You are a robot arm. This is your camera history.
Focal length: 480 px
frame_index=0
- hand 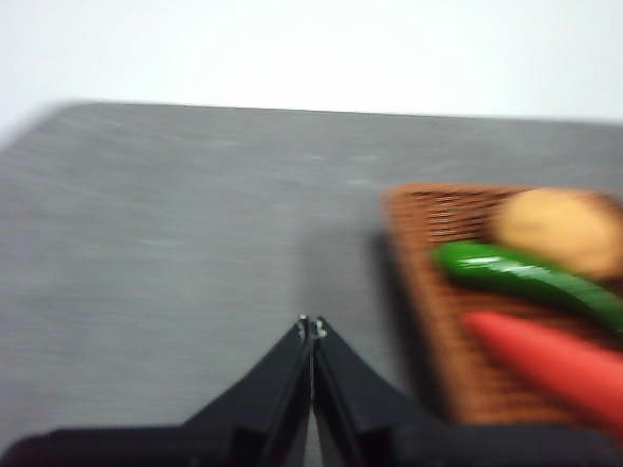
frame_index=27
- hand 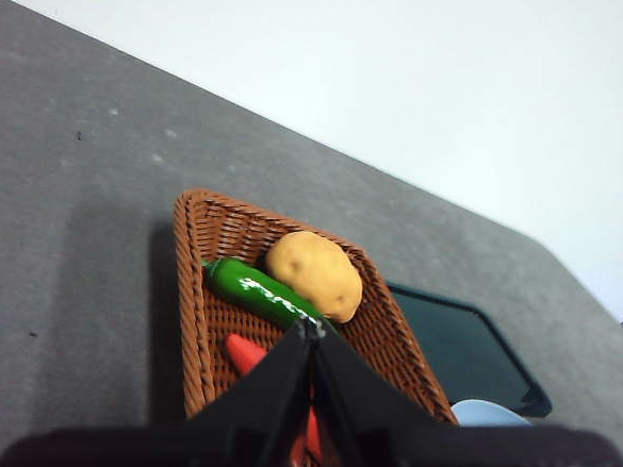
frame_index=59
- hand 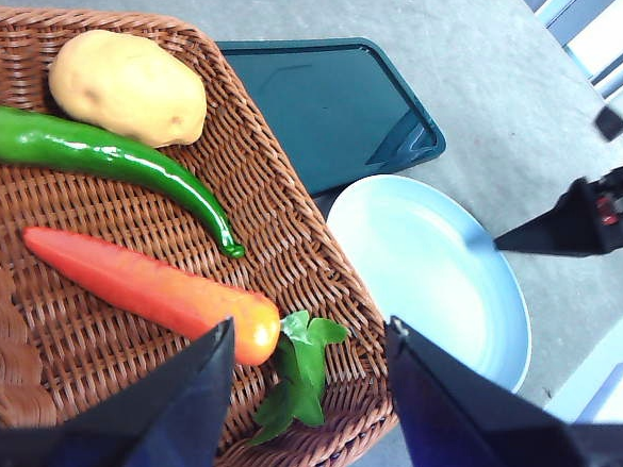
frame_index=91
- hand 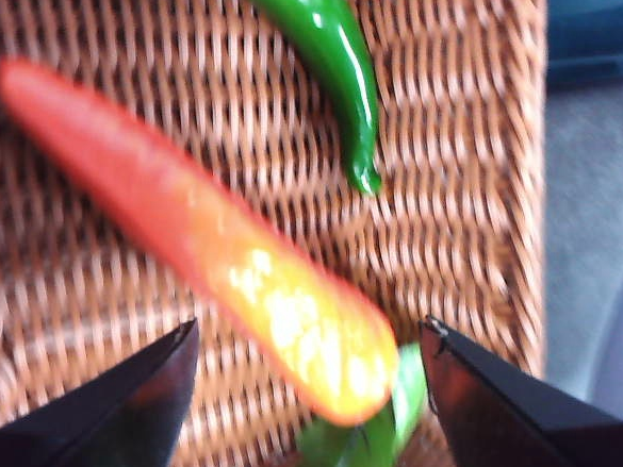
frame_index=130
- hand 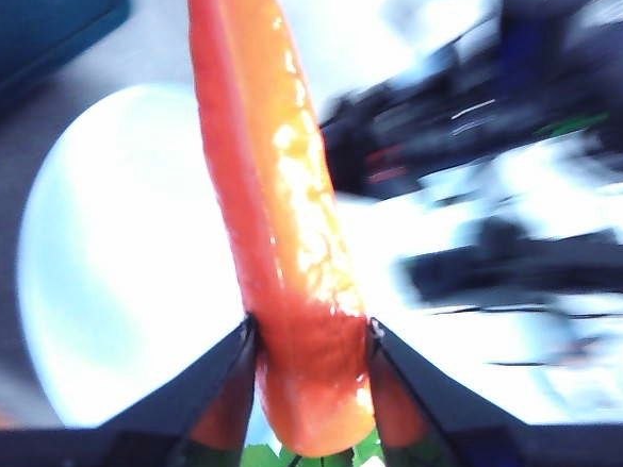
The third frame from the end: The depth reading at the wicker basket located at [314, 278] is 29.7 cm.
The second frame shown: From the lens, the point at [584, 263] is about 120.7 cm away.
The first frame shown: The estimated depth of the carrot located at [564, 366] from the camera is 26.6 cm.
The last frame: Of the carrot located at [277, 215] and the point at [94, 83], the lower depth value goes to the carrot located at [277, 215].
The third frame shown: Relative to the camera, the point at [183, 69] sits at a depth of 30.3 cm.
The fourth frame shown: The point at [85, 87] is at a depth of 14.1 cm.
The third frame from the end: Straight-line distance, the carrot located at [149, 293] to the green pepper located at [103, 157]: 9.0 cm.
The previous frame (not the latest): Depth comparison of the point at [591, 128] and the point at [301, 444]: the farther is the point at [591, 128].
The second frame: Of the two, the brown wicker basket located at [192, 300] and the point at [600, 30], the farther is the point at [600, 30].
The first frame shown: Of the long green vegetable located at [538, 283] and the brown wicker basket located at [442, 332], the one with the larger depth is the long green vegetable.
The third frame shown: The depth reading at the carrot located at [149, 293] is 24.5 cm.
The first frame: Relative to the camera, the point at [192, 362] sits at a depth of 29.0 cm.
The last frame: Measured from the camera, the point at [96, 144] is 29.9 cm away.
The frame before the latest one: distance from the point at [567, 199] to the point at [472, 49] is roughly 13.6 cm
